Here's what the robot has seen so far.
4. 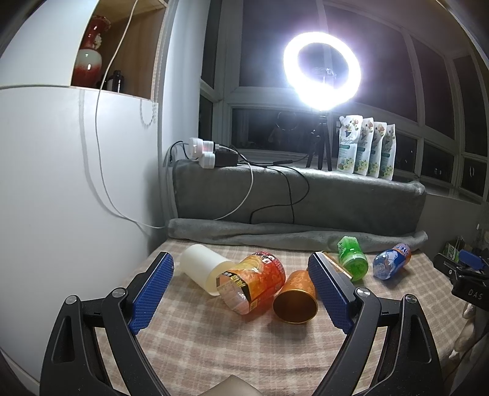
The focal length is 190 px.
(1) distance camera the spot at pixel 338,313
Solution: 2.6 inches
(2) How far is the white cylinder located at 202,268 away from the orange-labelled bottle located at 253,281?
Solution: 3.6 inches
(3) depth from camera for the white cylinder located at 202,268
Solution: 11.8 inches
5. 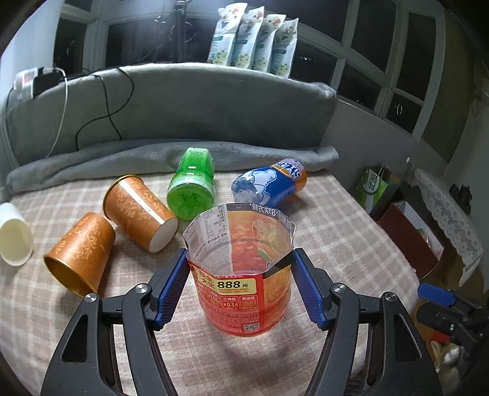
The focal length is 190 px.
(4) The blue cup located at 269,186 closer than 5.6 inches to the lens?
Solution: Nope
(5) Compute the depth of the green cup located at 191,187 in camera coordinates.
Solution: 8.7 inches
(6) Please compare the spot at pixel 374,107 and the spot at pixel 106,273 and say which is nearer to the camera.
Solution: The spot at pixel 106,273
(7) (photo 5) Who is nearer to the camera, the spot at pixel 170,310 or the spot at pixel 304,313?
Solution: The spot at pixel 170,310
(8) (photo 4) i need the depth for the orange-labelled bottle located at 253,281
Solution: 10.3 inches
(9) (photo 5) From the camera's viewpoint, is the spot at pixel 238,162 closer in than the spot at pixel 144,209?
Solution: Nope
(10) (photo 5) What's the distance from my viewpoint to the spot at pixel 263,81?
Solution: 12.2 inches
